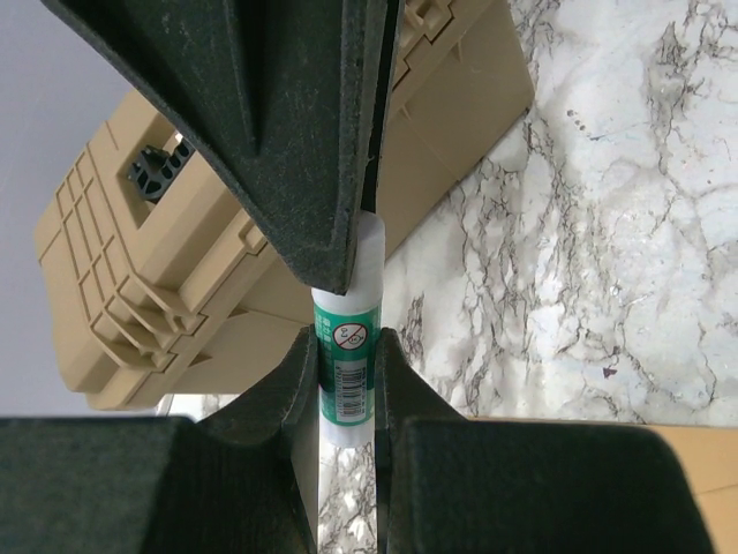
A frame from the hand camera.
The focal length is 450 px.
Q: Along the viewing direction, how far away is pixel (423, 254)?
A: 443 mm
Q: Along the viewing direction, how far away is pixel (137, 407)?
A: 348 mm
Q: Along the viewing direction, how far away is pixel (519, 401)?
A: 360 mm
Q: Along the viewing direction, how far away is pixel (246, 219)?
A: 303 mm
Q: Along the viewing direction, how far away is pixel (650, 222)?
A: 342 mm
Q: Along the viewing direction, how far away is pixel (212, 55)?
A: 87 mm
